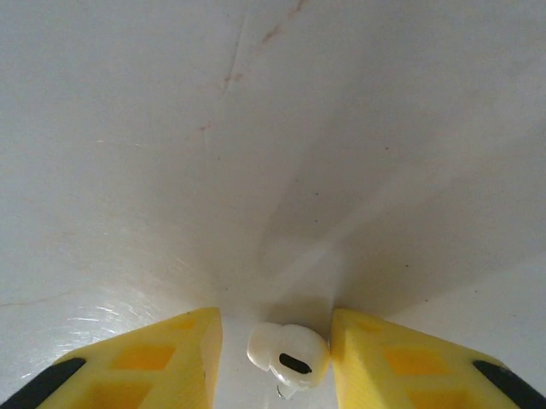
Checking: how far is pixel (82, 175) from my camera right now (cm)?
Looks like 7.8 centimetres.

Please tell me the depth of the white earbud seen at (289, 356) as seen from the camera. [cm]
The white earbud seen at (289, 356) sits about 8.3 centimetres away.

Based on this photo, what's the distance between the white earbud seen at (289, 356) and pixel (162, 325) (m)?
It comes to 0.032 metres.

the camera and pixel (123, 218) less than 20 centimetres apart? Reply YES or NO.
YES.

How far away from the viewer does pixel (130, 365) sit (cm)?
Depth: 6.7 centimetres.

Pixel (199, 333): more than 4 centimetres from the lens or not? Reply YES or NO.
YES.

